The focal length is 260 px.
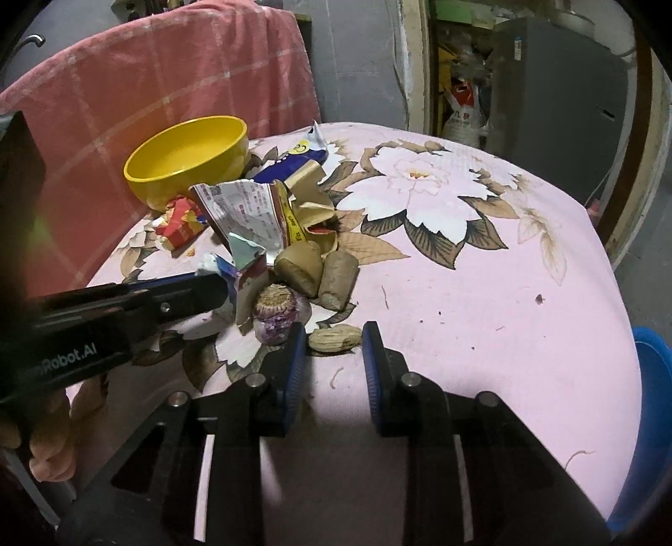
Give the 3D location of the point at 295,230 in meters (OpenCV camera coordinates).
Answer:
(-0.020, -0.021, 0.145)

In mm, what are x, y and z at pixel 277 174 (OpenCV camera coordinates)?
(-46, -80, 209)

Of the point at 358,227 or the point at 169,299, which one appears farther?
the point at 358,227

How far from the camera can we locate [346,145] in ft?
0.738

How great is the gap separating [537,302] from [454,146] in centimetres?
17.7

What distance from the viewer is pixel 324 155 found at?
218mm

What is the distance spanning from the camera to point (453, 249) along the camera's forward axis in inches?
5.50

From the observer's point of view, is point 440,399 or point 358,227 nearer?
point 440,399

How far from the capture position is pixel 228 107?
30.5 cm

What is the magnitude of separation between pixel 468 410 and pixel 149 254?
24.6 centimetres

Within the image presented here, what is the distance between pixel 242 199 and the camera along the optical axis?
0.136 m

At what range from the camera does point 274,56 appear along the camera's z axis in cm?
33.0

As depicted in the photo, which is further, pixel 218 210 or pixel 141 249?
pixel 141 249

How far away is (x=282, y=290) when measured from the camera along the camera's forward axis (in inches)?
5.35

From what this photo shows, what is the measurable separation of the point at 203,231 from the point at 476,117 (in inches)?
58.45

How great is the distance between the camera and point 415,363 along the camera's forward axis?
106mm

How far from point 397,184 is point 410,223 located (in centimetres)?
3.8

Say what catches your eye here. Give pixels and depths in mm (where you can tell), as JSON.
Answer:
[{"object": "brown nut shell", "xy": [336, 339], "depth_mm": 118}, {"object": "pink draped cloth", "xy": [168, 76], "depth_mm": 201}, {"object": "purple-white bulb", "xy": [277, 315], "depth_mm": 127}, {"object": "blue bin", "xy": [647, 420]}]
